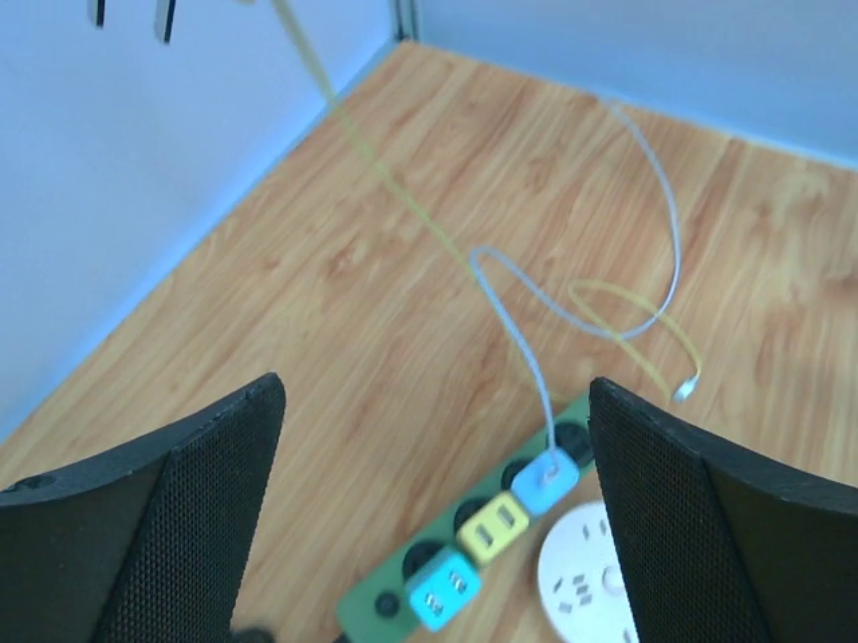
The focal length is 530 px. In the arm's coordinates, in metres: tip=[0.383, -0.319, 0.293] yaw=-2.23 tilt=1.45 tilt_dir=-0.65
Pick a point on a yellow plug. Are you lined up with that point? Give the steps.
Yellow plug: at (502, 521)
Spot straight below the gripper: (465, 541)
Offset right in the picture ≈ 0.023 m
Offset up in the picture ≈ 0.011 m
Picture right, in the arm's axes = (cos(yaw), sin(yaw)) = (cos(-2.23), sin(-2.23)) = (-0.612, -0.790)
Picture up, in the arm's axes = (-sin(yaw), cos(yaw)) = (0.790, -0.612)
Move = offset right × picture right + offset up × picture up = 0.023 × (-0.612, -0.790) + 0.011 × (0.790, -0.612) = (-0.005, -0.025) m
Goal = tip + move = (0.383, -0.319) + (-0.005, -0.025) = (0.378, -0.344) m
Length of the move = √((-0.005)² + (-0.025)²) = 0.025 m
Lined up (within 0.02 m)? 0.025 ≥ 0.02, so no
